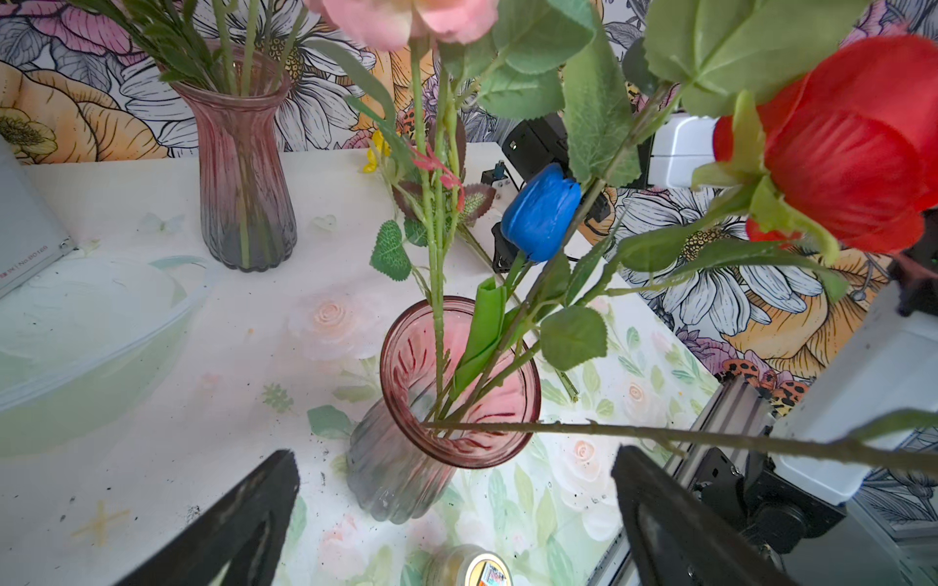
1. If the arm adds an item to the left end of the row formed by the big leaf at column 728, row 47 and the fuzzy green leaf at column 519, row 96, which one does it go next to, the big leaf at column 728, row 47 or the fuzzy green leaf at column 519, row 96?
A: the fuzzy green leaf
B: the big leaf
A: the fuzzy green leaf
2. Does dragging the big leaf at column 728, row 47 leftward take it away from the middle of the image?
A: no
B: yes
A: no
